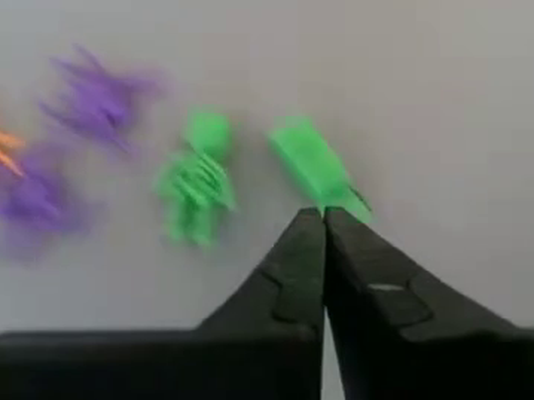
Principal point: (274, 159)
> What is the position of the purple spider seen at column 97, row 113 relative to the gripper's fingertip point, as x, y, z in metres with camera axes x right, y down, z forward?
(-0.060, -0.030, 0.025)
